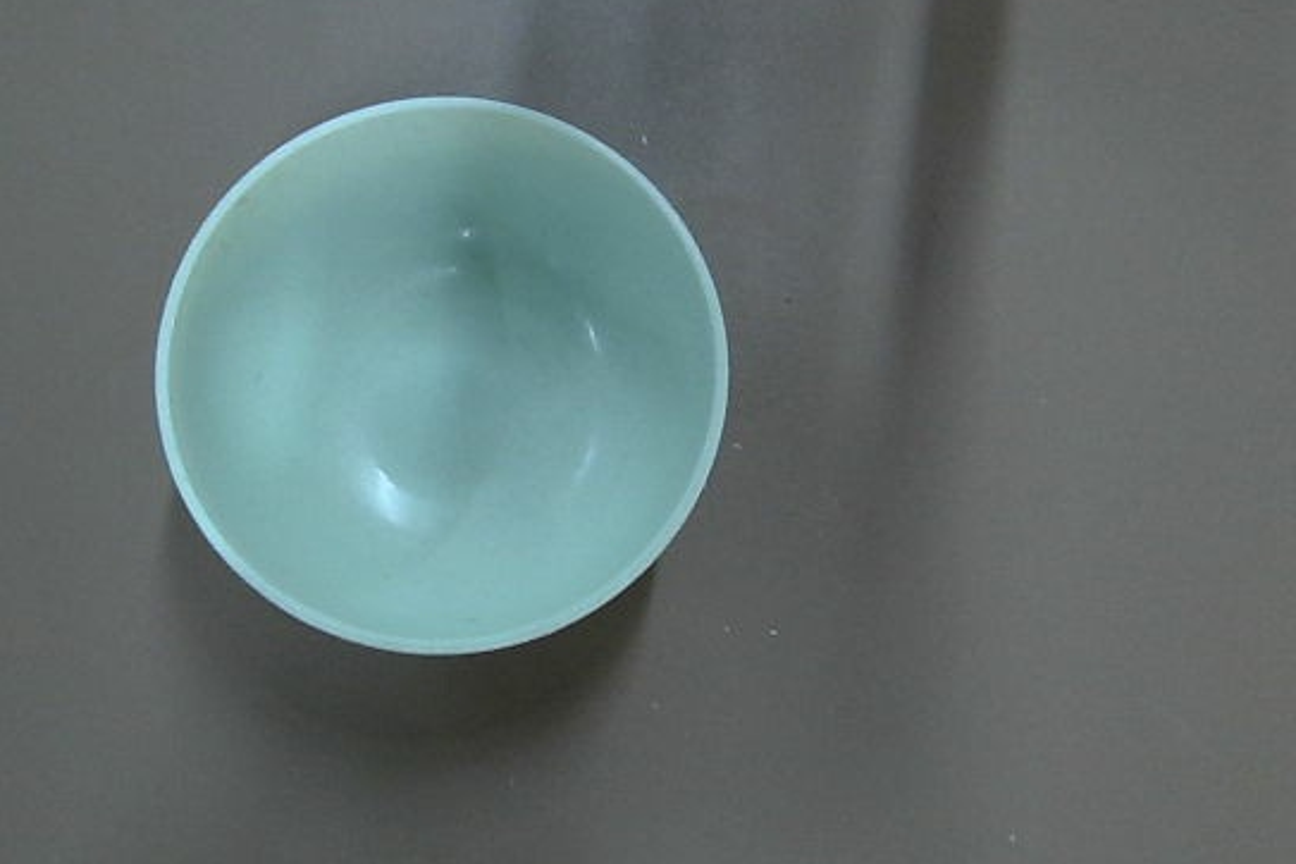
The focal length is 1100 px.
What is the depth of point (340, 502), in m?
0.30
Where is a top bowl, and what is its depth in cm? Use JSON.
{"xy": [445, 356], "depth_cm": 31.4}
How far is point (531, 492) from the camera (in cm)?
30.6
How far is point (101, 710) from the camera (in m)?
0.30
